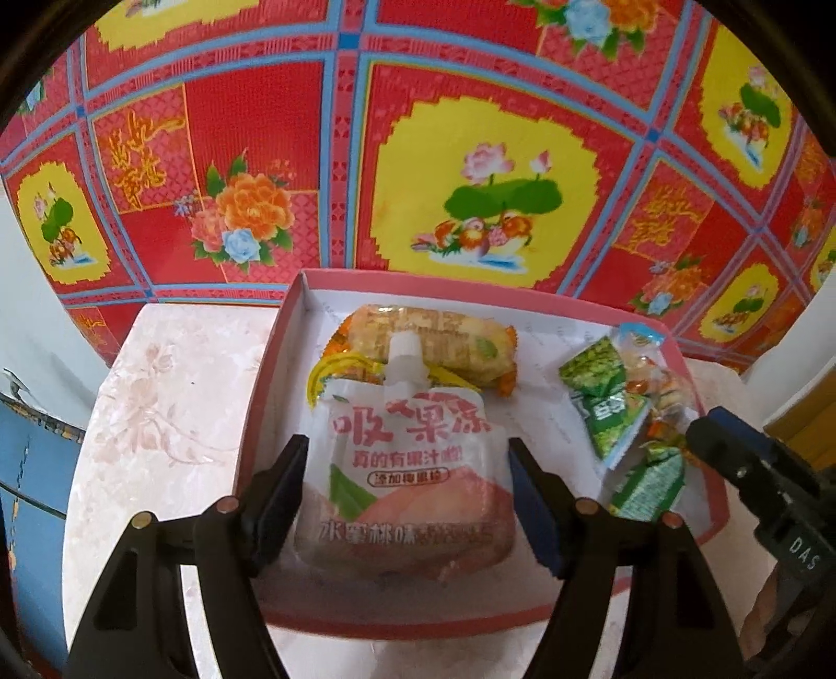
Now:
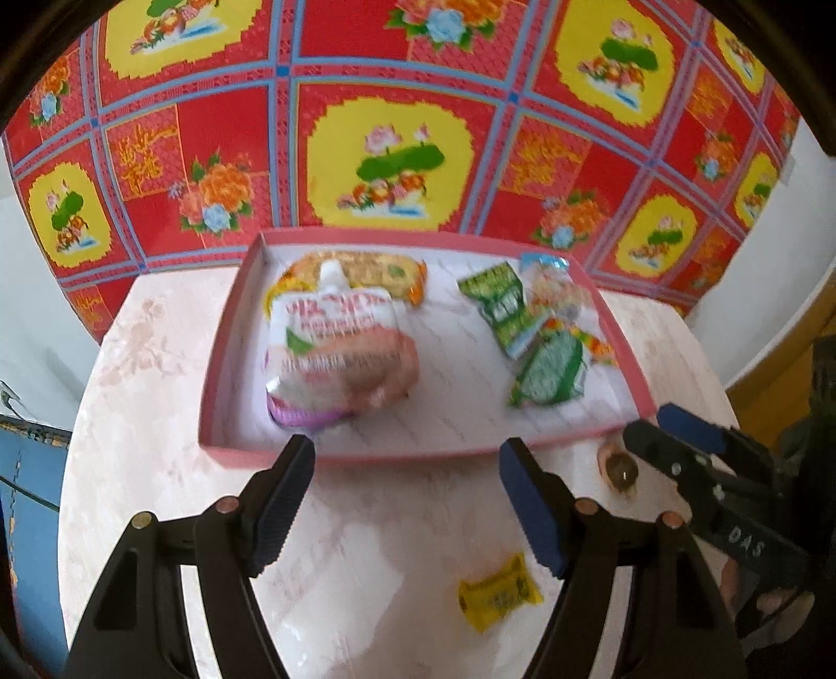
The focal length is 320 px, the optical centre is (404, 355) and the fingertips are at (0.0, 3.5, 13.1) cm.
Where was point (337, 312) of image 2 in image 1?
[411, 438]
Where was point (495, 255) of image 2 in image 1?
[589, 321]
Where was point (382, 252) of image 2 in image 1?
[464, 312]
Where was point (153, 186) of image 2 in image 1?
[155, 198]
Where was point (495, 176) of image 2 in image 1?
[613, 231]
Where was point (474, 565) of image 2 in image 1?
out of view
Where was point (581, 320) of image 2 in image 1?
[683, 422]
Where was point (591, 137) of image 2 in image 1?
[715, 196]
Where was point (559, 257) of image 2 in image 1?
[653, 327]
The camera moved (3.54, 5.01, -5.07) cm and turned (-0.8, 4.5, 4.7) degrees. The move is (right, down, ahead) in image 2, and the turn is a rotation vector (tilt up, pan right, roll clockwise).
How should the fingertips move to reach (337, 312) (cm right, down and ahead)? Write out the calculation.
In image 1: (411, 438)
Lens distortion: small
With the camera's turn undone = (411, 438) rotated by (0.8, -4.5, -4.7) degrees = (392, 433)
Disparity in y = 433 - 312 = 121 px
Pixels from centre = 433 - 355 = 78 px
Depth = (focal length * move down - pixels from centre * move ahead) / disparity = (320 * 5.01 - 78 * (-5.07)) / 121 = (1603.2 - (-395.46)) / 121 = 1998.66 / 121 = 16.5 cm
Right of the camera = (x - centre x) * depth / focal length = (337 - 404) * 16.5 / 320 = -3.5 cm
Down from the camera = (y - centre y) * depth / focal length = (312 - 355) * 16.5 / 320 = -2.2 cm
Offset = (right, down, depth) - fingertips = (-3.5, -2.2, 16.5) - (0.0, 3.5, 13.1) = (-3.5, -5.7, 3.4) cm
Between the fingers? no
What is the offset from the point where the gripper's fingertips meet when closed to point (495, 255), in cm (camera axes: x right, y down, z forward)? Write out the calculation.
In image 1: (589, 321)
Lens distortion: too large to triangulate
Estimated depth: about 26.5 cm
Right of the camera: about 8.1 cm
Down from the camera: about -8.9 cm
Offset = (right, down, depth) - fingertips = (8.1, -8.9, 26.5) - (0.0, 3.5, 13.1) = (8.1, -12.4, 13.4) cm
Between the fingers? no
